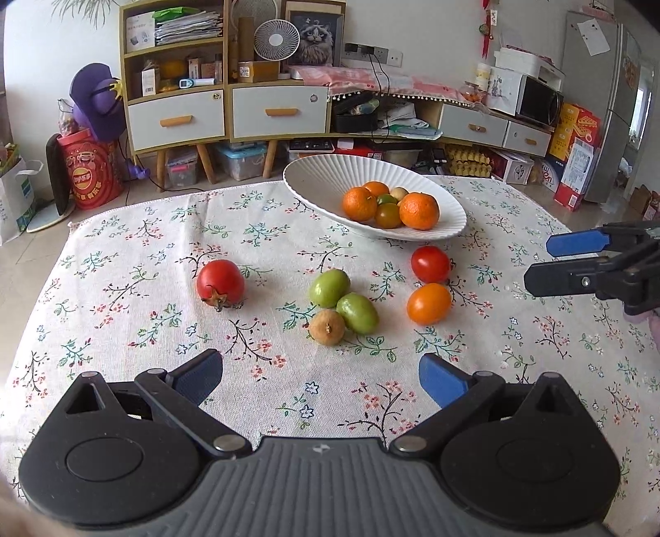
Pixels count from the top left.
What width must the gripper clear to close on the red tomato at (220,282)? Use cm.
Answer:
3.9cm
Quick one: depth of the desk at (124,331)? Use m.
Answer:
0.211m
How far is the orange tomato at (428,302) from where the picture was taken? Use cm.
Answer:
22.2cm
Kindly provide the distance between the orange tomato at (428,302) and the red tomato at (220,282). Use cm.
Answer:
15.8cm
